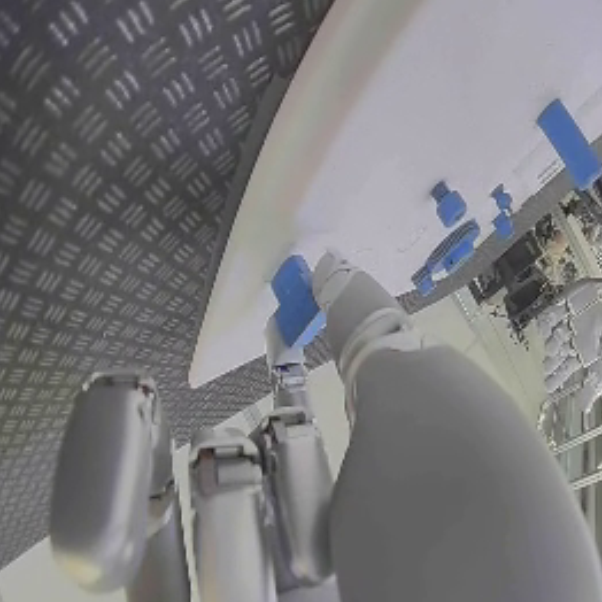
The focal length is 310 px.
<question>Estimate depth: pixel x=161, y=357. In millimeters, please. Just the number.</question>
<answer>151</answer>
<question>How far from the camera would you say pixel x=508, y=83 is in millimeters? Just the number.</question>
<answer>91</answer>
<question>camera to pixel x=387, y=253 distance pls
In millimeters, please. Just the number.</question>
<answer>209</answer>
<question>Depth check: is pixel x=375, y=86 in front of pixel x=253, y=210 from the camera's point of view? Yes or no?</question>
<answer>yes</answer>
<question>What depth would a depth sensor at the camera report for pixel x=361, y=118 in millimeters? Just the number.</question>
<answer>82</answer>
